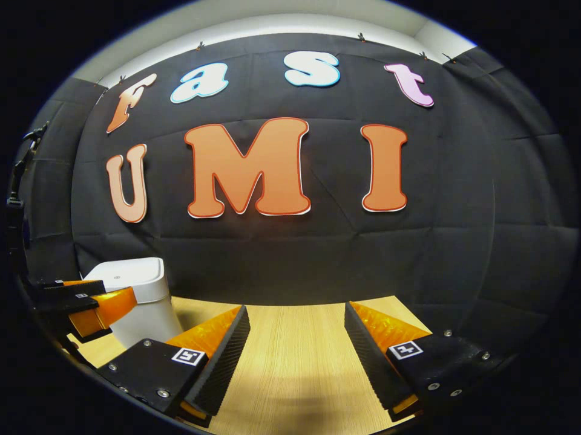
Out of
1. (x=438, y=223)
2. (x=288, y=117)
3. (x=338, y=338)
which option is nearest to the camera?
(x=338, y=338)

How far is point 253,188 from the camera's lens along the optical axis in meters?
0.563

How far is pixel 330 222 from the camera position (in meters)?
0.610

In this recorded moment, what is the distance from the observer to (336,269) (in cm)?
63.9

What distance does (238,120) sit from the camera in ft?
1.750

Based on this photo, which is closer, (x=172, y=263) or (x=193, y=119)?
(x=193, y=119)

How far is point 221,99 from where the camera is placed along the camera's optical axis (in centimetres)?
52.1

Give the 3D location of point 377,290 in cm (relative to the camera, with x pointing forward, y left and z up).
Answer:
(66.9, -35.0, -32.7)

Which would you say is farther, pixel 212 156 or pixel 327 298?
pixel 327 298

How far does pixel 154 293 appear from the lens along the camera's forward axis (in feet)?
0.911

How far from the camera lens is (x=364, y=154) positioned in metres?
0.589

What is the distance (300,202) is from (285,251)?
0.601ft

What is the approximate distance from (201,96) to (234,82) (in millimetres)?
132

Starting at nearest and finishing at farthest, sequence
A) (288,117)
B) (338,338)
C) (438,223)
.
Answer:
(338,338) < (288,117) < (438,223)

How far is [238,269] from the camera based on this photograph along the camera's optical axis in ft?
2.037

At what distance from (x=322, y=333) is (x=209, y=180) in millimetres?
635

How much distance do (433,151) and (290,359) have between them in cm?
97.2

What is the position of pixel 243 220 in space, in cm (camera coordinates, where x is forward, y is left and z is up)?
(58.5, 14.4, -0.9)

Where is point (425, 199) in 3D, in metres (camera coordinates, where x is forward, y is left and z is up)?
(0.632, -0.531, 0.084)

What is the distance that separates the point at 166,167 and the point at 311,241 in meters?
0.566

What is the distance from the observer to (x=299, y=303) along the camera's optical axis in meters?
0.658

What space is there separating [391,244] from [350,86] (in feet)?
2.287
